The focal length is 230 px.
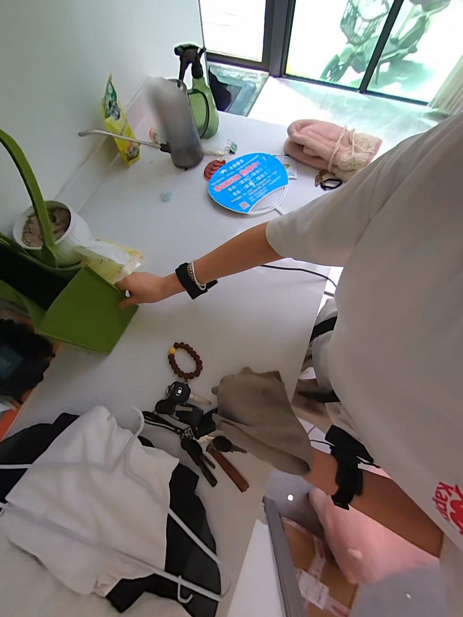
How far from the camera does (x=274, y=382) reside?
0.475 metres

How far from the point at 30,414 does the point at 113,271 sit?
0.341m

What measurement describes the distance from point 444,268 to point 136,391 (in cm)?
53.7

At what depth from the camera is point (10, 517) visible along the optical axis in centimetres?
37.0

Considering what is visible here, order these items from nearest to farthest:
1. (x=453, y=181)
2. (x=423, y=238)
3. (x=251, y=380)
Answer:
(x=453, y=181) < (x=423, y=238) < (x=251, y=380)

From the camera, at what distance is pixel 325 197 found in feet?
0.956

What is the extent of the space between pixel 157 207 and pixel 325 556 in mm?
1469

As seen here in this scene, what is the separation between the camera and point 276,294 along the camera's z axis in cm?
56.4

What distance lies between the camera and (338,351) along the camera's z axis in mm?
388

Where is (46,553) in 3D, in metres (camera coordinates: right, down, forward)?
(-0.276, 0.366, 0.349)

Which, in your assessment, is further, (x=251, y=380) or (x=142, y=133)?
(x=142, y=133)

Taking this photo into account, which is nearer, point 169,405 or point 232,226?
point 169,405

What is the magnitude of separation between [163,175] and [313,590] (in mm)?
1625

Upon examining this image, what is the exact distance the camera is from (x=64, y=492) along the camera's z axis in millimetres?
373

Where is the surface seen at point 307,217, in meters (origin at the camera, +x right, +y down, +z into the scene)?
(0.098, -0.118, 0.303)

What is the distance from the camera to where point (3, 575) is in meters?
0.315

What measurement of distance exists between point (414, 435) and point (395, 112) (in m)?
2.787

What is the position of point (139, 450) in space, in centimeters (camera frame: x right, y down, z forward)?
(-15.4, 23.8, 39.3)

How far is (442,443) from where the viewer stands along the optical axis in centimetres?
20.9

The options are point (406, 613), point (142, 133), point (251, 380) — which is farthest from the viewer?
point (406, 613)

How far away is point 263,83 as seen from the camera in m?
2.114

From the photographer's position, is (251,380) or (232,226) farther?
(232,226)

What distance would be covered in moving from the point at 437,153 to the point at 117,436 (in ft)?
1.767
